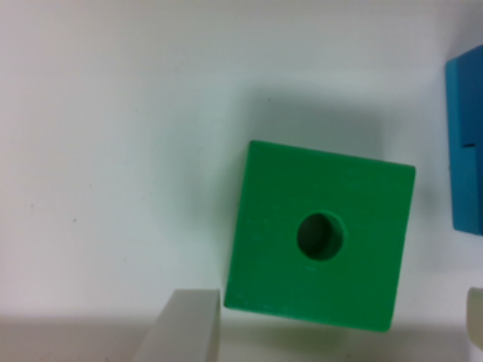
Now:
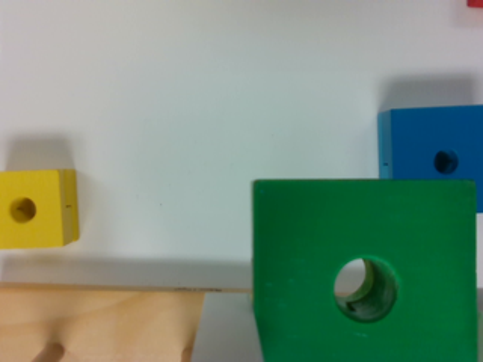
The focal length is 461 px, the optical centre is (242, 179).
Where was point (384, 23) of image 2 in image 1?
out of view
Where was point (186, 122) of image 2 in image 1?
[119, 77]
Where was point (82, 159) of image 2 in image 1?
out of view
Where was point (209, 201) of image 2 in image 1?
[160, 214]
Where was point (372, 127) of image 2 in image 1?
[436, 85]
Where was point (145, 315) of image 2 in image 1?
out of view
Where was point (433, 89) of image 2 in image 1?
out of view
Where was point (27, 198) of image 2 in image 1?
out of view
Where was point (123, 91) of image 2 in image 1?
[6, 22]
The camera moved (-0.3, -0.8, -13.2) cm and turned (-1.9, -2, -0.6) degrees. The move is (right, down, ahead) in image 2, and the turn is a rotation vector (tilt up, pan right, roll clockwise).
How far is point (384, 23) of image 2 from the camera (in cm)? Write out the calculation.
Same point in image 1: out of view, so can't triangulate
Depth by eye ≈ 31.3 cm
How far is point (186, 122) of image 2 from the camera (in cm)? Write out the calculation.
Same point in image 1: (119, 77)
Lens distortion: small
Without the rotation = (119, 77) rotated by (1.9, 2, 0.6) degrees = (136, 61)
Shift in y = 61 - 122 = -61 px
Pixels from centre = 61 - 179 = -118 px
Depth = (focal length × move down - pixels from centre × move ahead) / shift = (461 × (-0.8) - (-118) × (-13.2)) / (-61) = (-368.8 - 1557.6) / (-61) = -1926.4 / (-61) = 31.6 cm
